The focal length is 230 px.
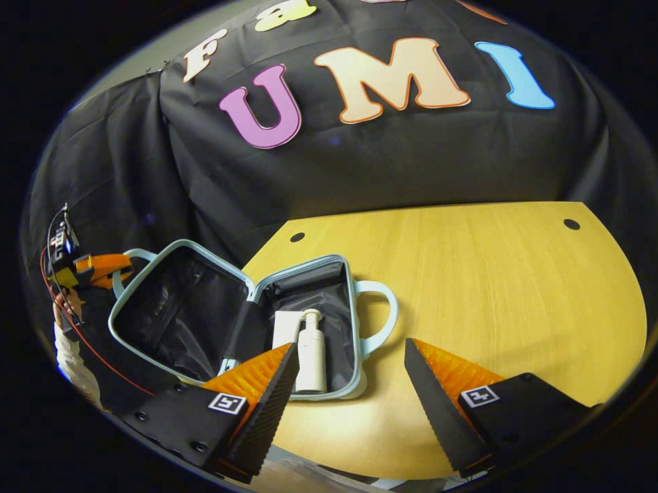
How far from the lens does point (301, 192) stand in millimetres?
781

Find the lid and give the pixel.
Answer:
[173,308]

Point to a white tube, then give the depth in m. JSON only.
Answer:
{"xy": [284, 329], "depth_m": 0.387}

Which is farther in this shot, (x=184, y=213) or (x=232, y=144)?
(x=184, y=213)

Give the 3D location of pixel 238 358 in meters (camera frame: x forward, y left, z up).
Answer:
(0.293, 0.153, -0.203)

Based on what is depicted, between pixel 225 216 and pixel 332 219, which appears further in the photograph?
pixel 225 216

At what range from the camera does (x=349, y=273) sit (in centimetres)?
40.8

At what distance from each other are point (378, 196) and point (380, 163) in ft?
0.432

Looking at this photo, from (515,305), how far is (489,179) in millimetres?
453

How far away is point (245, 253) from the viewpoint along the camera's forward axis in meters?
1.107

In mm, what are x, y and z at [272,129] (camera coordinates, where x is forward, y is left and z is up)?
(629, 200, 449)

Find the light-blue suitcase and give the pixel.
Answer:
[348, 383]

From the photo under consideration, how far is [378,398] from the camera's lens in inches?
9.48

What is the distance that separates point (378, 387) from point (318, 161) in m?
0.703

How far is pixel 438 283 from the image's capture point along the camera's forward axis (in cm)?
39.0

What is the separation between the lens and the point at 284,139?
0.646 meters

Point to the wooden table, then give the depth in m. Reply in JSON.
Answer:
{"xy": [492, 287], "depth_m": 0.322}

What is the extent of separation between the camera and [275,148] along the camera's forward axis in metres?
0.684

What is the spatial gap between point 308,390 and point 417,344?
209 millimetres

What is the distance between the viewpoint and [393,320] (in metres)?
0.293

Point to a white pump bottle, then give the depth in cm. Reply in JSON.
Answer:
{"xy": [312, 355], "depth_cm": 29.5}

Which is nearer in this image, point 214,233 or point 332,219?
point 332,219
